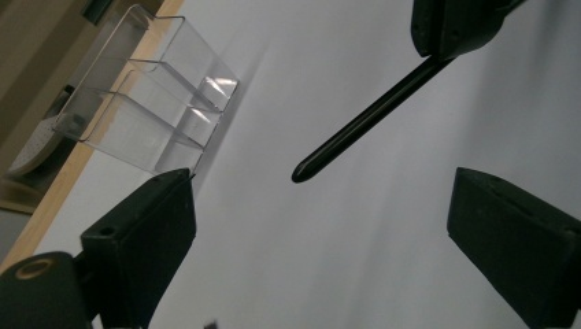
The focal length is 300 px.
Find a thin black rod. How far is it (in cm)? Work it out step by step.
Position in the image: (381, 107)
Edges: (294, 180), (438, 61)
Size in the image = √((438 − 294)² + (180 − 61)²) = 187 px
Actual size ≈ 7.5 cm
Distance from the camera = focal length × actual size / size in the image = 300 × 7.5 / 187 = 12.0 cm
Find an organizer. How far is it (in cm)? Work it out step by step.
Position in the image: (144, 108)
Edges: (120, 158), (186, 22)
Size in the image = √((186 − 120)² + (158 − 22)²) = 151 px
Actual size ≈ 12.4 cm
Distance from the camera = focal length × actual size / size in the image = 300 × 12.4 / 151 = 24.6 cm
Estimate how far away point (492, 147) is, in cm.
19.0
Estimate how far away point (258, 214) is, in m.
0.24
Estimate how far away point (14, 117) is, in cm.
110.1
